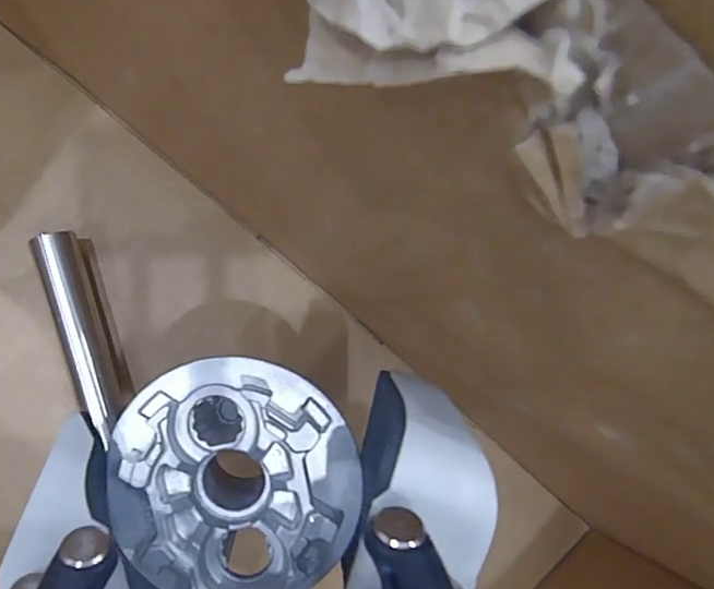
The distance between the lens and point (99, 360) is 15.8 cm.
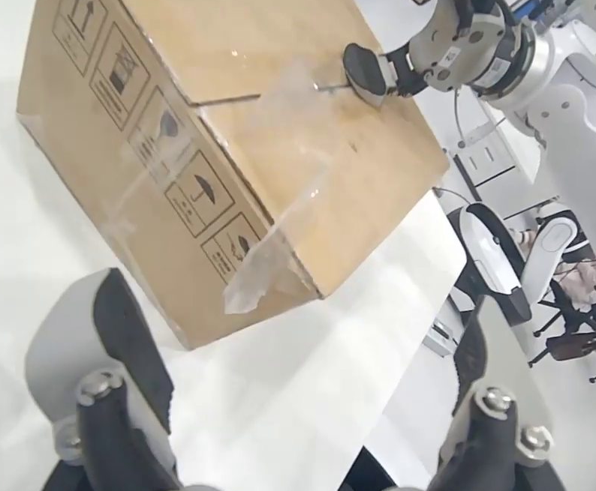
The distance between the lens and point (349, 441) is 36.7 cm.
